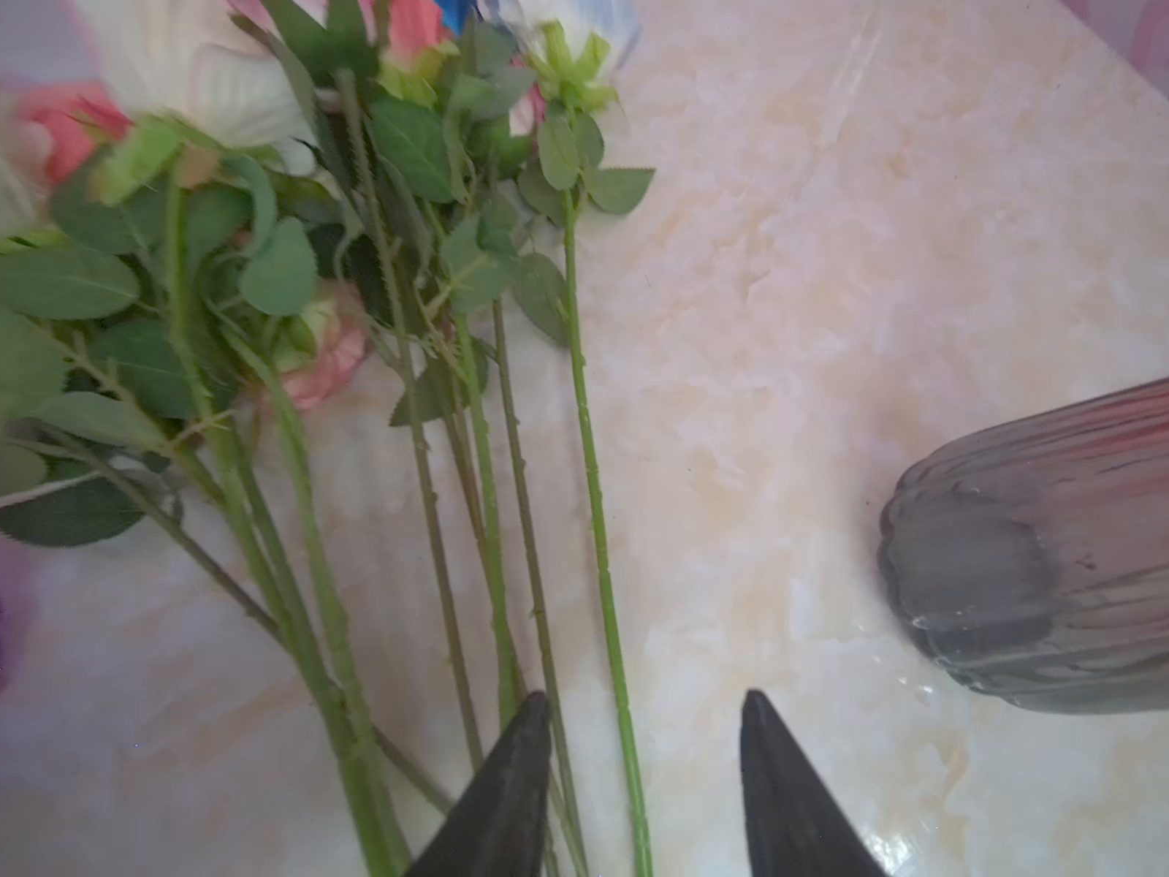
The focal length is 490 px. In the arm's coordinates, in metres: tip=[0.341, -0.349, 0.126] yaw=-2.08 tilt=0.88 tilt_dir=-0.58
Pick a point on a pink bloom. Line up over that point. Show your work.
Pink bloom: at (64, 107)
Spot straight below the gripper: (613, 692)
Gap right in the image: about -0.242 m
Gap up in the image: about 0.216 m
Image right, in the arm's axes = (cos(yaw), sin(yaw)) = (cos(-2.08), sin(-2.08)) = (-0.487, -0.873)
Image up, in the arm's axes = (-sin(yaw), cos(yaw)) = (0.873, -0.487)
Move = gap right * image right + gap up * image up = -0.242 * (-0.487, -0.873) + 0.216 * (0.873, -0.487) = (0.306, 0.106) m
Goal = tip + move = (0.341, -0.349) + (0.306, 0.106) = (0.647, -0.243) m
Distance to move = sqrt(0.306^2 + 0.106^2) = 0.324 m
Lined up already (within 0.02 m)? 0.324 >= 0.02, so no
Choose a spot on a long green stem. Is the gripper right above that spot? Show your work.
Long green stem: at (532, 568)
Spot straight below the gripper: (613, 692)
Gap right in the image: about -0.036 m
Gap up in the image: about 0.045 m
Image right, in the arm's axes = (cos(yaw), sin(yaw)) = (cos(-2.08), sin(-2.08)) = (-0.487, -0.873)
Image up, in the arm's axes = (-sin(yaw), cos(yaw)) = (0.873, -0.487)
Move = gap right * image right + gap up * image up = -0.036 * (-0.487, -0.873) + 0.045 * (0.873, -0.487) = (0.057, 0.010) m
Goal = tip + move = (0.341, -0.349) + (0.057, 0.010) = (0.398, -0.339) m
Distance to move = sqrt(0.057^2 + 0.010^2) = 0.058 m
Lined up (within 0.02 m)? 0.058 >= 0.02, so no
